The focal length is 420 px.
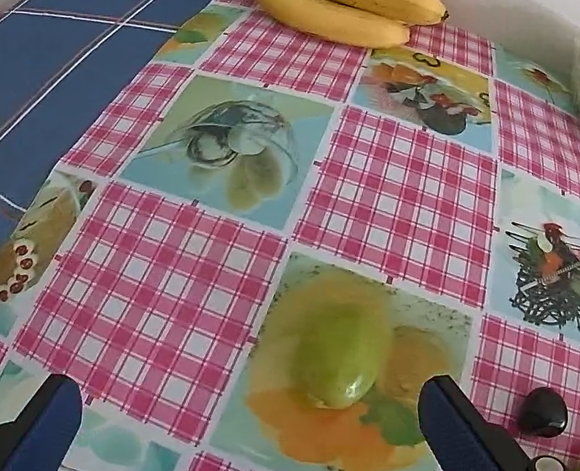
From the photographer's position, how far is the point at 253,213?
248mm

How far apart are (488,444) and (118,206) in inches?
9.13

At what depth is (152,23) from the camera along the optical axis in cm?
36.0

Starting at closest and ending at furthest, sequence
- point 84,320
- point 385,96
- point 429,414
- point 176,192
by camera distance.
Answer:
point 429,414, point 84,320, point 176,192, point 385,96

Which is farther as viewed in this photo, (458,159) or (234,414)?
(458,159)

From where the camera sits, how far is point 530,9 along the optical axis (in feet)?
1.138

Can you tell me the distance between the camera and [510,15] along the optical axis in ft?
1.187

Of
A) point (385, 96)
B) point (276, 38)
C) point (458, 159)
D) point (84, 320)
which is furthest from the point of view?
point (276, 38)

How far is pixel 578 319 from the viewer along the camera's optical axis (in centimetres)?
22.6

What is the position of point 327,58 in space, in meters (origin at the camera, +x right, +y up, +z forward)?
(0.034, 0.150, 0.336)

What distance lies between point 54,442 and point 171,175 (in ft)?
0.657

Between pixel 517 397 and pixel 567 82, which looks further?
pixel 567 82

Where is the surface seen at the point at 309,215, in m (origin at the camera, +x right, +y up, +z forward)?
(0.011, 0.012, 0.251)

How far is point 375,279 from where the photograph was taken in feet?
0.757

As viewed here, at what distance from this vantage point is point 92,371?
7.52 inches

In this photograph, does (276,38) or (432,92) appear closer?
(432,92)

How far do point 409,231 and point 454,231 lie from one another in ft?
0.103

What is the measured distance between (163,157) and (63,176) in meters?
0.071

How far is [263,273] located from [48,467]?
0.530 ft

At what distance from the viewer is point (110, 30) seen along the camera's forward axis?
0.354m

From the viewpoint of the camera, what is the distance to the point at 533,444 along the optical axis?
0.608 feet

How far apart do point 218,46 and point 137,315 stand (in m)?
0.244

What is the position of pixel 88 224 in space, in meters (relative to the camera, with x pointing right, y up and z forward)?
(-0.122, 0.008, 0.236)
